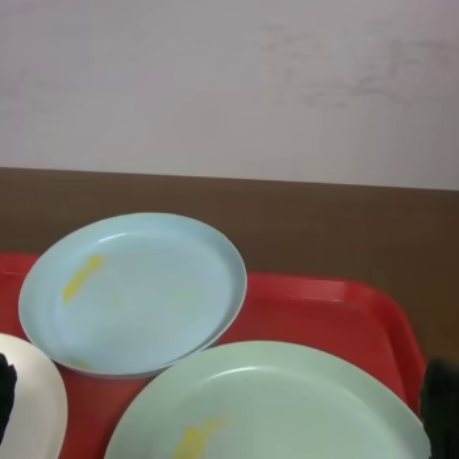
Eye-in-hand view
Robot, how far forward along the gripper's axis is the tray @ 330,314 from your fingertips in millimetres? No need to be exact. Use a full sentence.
To be level with the tray, the gripper must still advance 226 mm.
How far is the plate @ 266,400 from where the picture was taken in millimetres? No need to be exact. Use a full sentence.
From where the picture was taken, the plate @ 266,400 is about 281 mm away.
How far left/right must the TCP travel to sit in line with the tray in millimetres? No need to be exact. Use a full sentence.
The side-to-side move that centers the gripper on the tray is 98 mm right.
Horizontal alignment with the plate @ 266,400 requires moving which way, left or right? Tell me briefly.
The plate @ 266,400 lies to the gripper's right.
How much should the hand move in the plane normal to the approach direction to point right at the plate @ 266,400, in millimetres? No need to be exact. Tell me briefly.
It's 33 mm right and 154 mm down.
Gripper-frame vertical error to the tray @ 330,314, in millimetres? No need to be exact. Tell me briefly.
It's 153 mm down in the gripper's frame.
